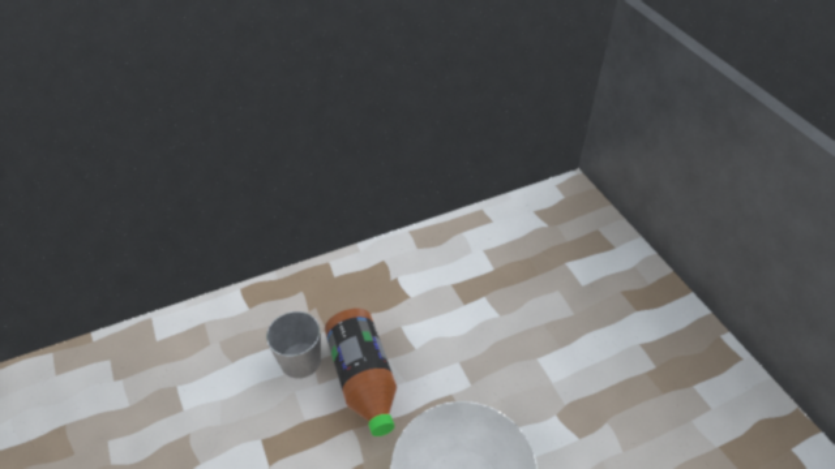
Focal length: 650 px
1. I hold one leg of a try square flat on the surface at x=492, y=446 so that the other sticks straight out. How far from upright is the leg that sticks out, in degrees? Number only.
39
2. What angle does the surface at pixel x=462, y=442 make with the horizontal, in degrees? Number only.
35
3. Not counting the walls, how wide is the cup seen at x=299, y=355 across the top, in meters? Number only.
0.07
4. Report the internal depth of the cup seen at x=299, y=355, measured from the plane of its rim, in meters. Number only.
0.07
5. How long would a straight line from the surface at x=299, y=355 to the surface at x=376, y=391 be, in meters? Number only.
0.11
